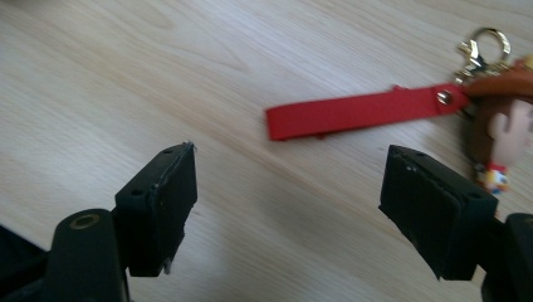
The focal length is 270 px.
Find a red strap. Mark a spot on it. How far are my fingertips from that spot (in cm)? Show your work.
Where the fingertips would meet: at (287, 166), depth ≈ 11.2 cm
Red strap: at (317, 117), depth ≈ 13.7 cm
Forward = object depth − fingertip depth = 13.7 − 11.2 = 2.5 cm
Right of the fingertips ≈ 1.7 cm
Down from the fingertips ≈ -2.3 cm
Distance = √(forward² + right² + down²) = √(2.5² + 1.7² + (-2.3)²) = 3.8 cm
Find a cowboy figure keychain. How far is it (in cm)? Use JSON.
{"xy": [493, 84], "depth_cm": 12.9}
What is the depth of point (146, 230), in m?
0.066
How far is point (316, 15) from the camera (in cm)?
15.4
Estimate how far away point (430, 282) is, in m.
0.141
